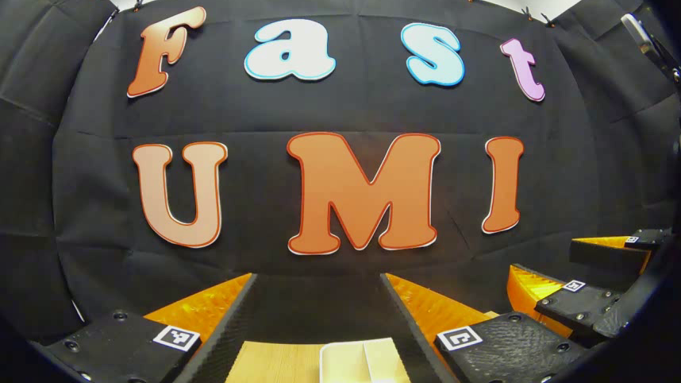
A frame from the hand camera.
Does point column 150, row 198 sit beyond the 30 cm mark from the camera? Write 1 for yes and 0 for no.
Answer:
1
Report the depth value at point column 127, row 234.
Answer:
56.2 cm
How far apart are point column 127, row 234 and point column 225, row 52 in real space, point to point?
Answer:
68.3 cm
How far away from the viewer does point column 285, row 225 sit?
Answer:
59.1 cm
